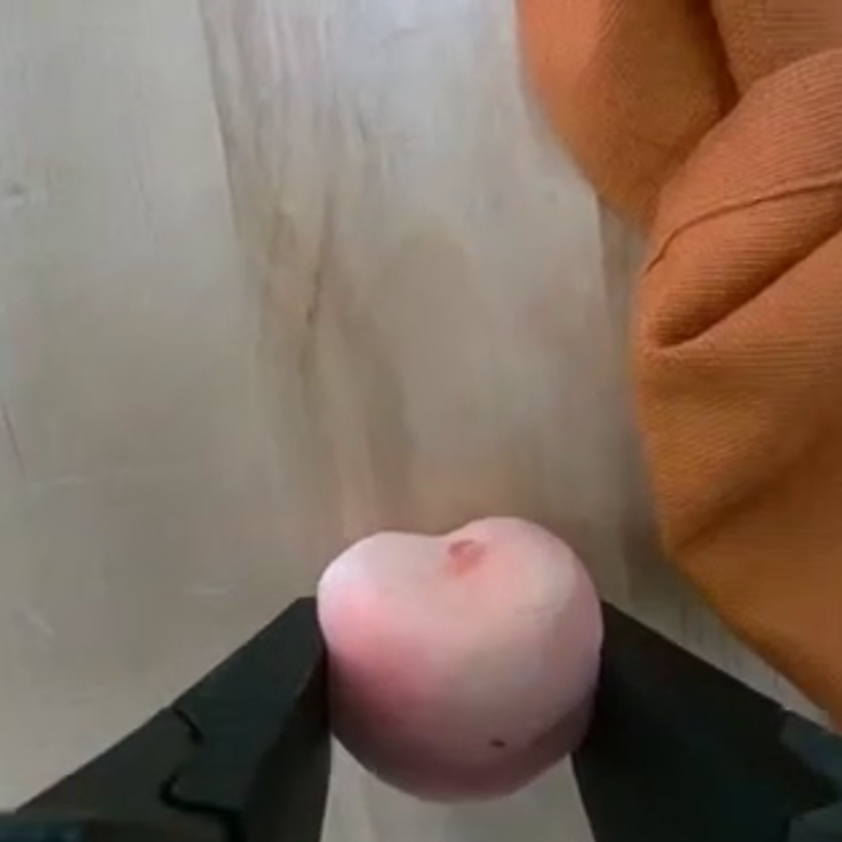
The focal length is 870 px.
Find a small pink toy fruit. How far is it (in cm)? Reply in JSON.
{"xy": [461, 660], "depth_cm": 8.7}
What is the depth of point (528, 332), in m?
0.11
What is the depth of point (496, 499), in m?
0.11
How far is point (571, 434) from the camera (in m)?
0.11
